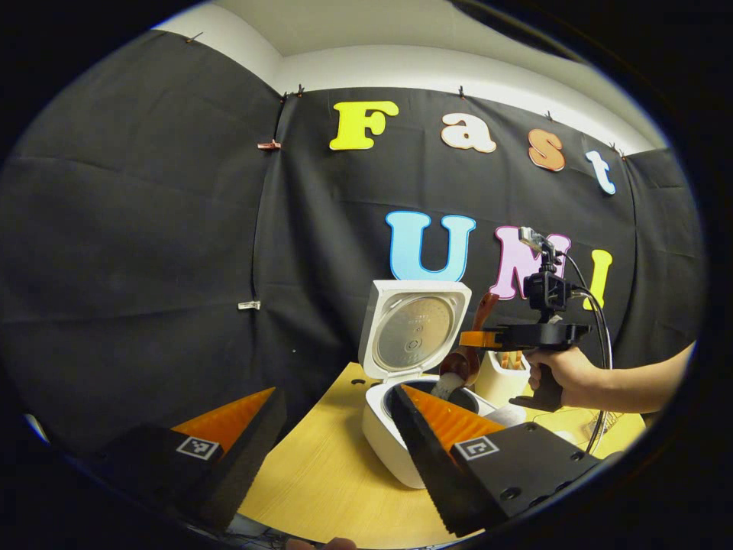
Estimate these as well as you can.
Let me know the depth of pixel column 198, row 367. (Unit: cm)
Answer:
59.0 centimetres
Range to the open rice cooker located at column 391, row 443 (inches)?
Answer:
12.5 inches
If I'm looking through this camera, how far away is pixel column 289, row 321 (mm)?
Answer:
897 millimetres
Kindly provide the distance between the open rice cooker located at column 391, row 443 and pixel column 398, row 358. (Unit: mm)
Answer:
210 millimetres
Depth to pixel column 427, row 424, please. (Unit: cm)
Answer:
9.3 centimetres
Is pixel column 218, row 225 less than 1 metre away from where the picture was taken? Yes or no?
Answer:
Yes
